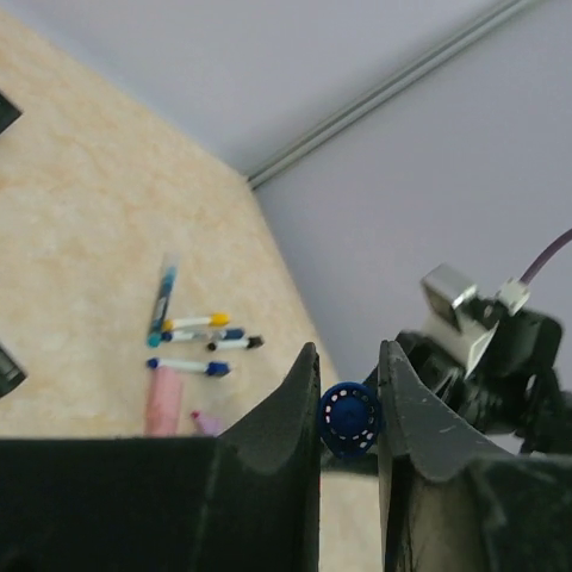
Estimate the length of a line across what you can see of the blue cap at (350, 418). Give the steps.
Actual size ~ 1.6 cm
Edges: (350, 383), (350, 457)
Size in pixels = 457 - 383 = 74 px
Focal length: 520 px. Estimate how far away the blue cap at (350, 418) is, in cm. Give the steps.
Distance from the camera = focal length * actual size / size in pixels = 520 * 1.6 / 74 = 11.2 cm
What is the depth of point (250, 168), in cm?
97.0
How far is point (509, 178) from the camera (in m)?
0.849
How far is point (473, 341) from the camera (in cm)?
38.1
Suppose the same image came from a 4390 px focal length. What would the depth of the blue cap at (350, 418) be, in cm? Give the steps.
Distance from the camera = focal length * actual size / size in pixels = 4390 * 1.6 / 74 = 94.9 cm
